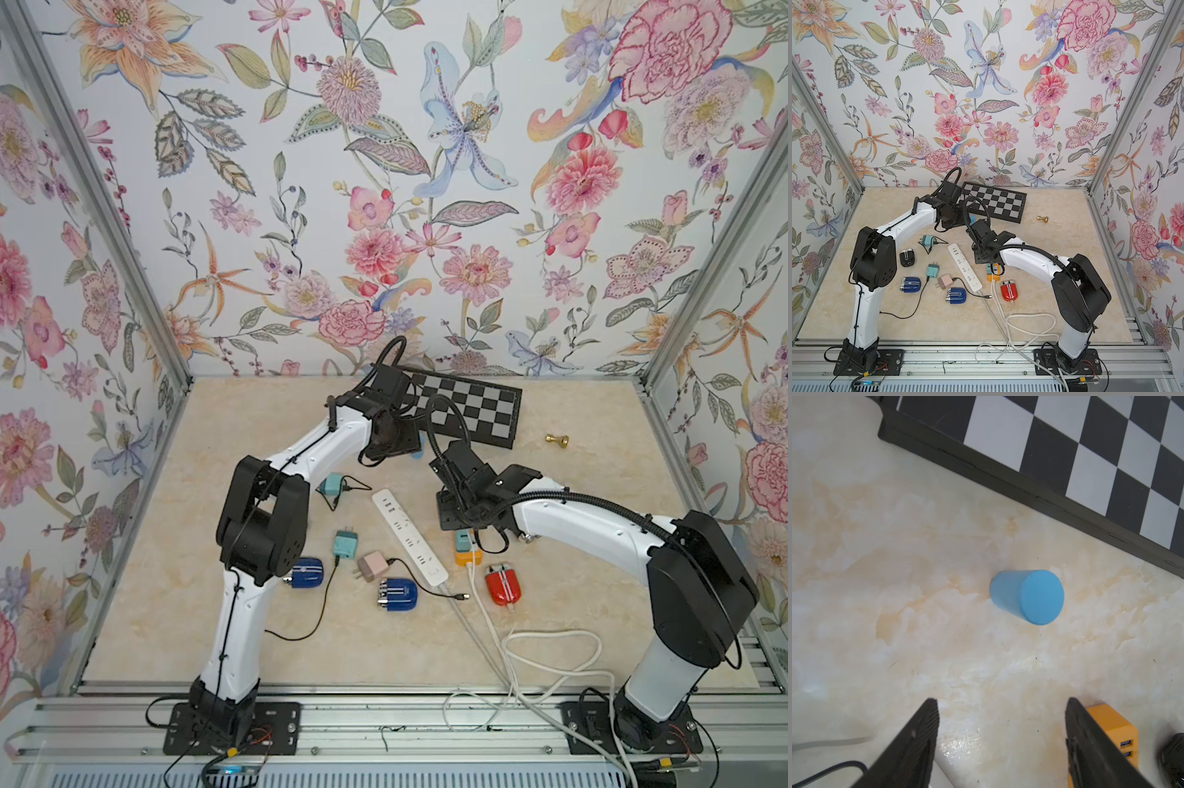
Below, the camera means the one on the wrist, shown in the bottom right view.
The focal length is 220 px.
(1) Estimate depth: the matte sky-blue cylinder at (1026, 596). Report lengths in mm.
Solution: About 119 mm.
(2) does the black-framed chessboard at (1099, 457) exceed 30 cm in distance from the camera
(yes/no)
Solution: No.
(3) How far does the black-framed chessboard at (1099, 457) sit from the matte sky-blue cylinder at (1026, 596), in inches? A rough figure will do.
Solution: Around 4 in, point to point.
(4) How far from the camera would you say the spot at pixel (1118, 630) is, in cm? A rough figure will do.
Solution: Around 21 cm.
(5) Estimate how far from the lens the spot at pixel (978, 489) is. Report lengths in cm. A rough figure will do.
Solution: 17 cm or so.
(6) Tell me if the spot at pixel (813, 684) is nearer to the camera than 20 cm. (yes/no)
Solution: Yes.
